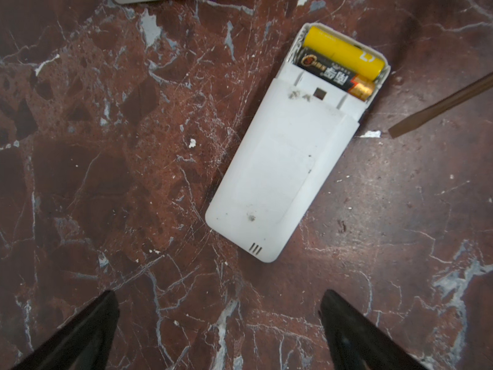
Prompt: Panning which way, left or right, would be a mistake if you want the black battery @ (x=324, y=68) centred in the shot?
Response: left

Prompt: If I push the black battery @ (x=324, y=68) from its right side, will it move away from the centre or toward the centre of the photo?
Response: toward the centre

